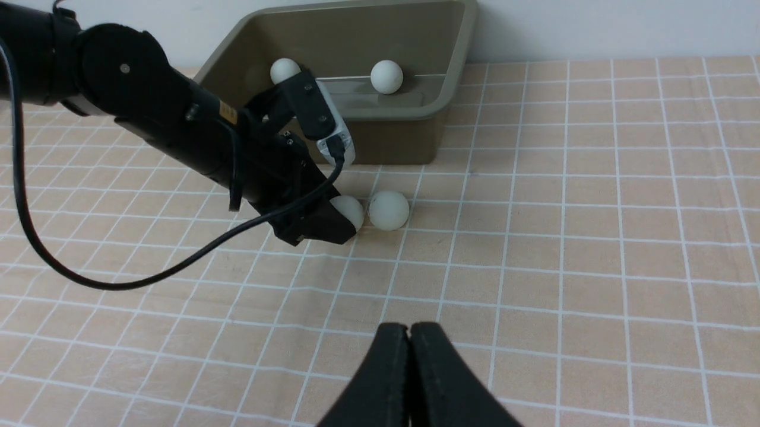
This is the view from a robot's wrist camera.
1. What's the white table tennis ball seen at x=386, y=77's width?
I'd say 4.0 cm.
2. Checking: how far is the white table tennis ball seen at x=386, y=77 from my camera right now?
About 65.4 cm.
